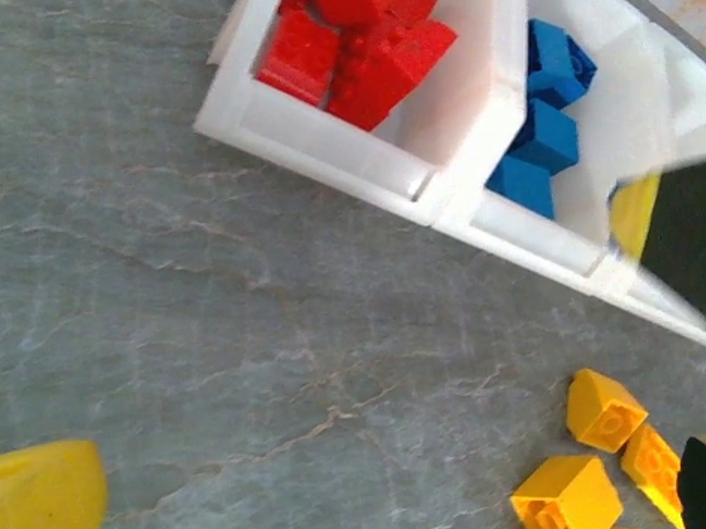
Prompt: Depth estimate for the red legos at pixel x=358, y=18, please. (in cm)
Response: I'd say 29.1 cm.

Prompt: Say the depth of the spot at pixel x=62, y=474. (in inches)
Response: I'd estimate 3.4 in.

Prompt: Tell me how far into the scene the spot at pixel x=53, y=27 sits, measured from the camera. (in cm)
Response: Estimated at 25.0 cm.

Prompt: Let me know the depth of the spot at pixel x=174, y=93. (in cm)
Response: Estimated at 27.0 cm.

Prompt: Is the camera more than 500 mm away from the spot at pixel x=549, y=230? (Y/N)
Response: N.

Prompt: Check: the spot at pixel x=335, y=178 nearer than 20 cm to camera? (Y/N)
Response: N.

